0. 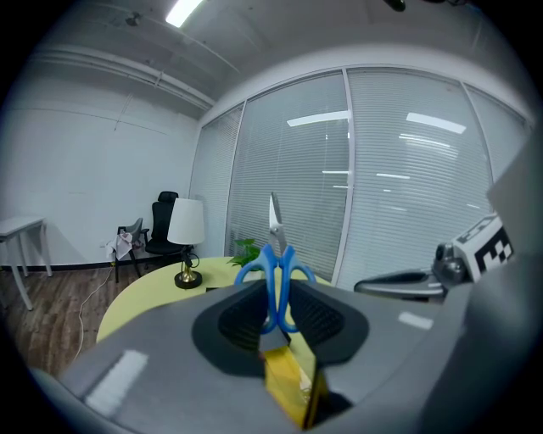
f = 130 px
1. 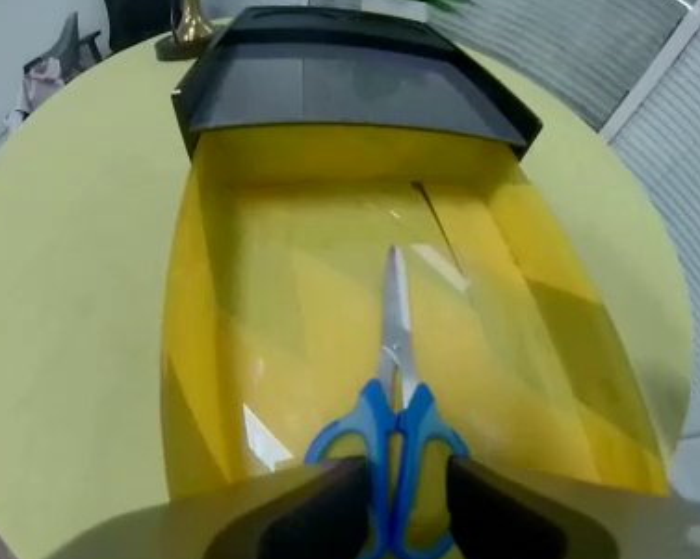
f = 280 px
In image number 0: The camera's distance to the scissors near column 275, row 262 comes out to 0.115 m.
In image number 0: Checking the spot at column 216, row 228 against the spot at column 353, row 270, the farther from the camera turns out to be the spot at column 216, row 228.
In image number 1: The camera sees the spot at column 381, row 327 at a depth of 0.137 m.
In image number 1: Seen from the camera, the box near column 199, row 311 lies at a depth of 0.116 m.
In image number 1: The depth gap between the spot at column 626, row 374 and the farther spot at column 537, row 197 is 0.059 m.
